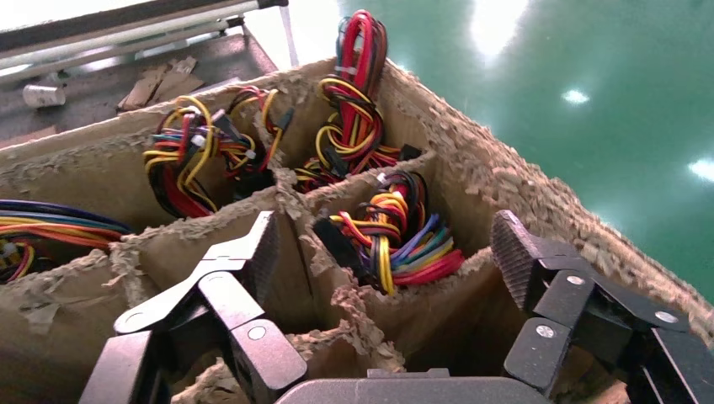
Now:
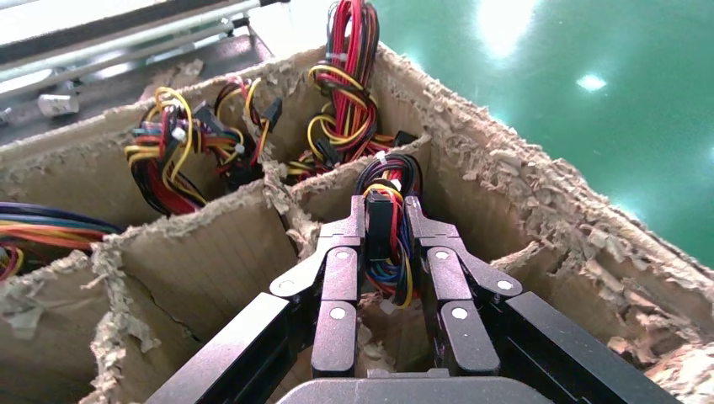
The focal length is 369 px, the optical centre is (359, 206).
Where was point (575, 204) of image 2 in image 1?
[570, 220]
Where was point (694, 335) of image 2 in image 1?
hidden
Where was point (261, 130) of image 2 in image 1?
[273, 138]
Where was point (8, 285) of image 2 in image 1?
[28, 281]
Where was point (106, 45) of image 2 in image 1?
[100, 39]
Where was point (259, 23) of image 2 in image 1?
[255, 25]
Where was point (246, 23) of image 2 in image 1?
[240, 23]
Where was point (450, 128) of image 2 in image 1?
[454, 144]
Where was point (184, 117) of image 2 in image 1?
[203, 124]
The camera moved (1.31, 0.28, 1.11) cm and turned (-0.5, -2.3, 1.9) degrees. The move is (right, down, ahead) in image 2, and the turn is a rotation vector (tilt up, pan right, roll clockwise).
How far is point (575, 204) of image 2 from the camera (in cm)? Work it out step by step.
Match in image 1: (570, 220)
Lens distortion: small
With the camera's turn undone = (570, 220) rotated by (0.5, 2.3, -1.9) degrees = (590, 210)
Shift in x = 590 - 575 = 15 px
Pixels from centre = 590 - 359 = 231 px
Depth = (focal length * move right - pixels from centre * move ahead) / shift = (369 * 1.31 - 231 * 1.11) / 15 = (483.39 - 256.41) / 15 = 226.98 / 15 = 15.1 cm
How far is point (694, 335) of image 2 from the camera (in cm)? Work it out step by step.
Match in image 1: hidden, so can't triangulate
Depth ~ 11.6 cm
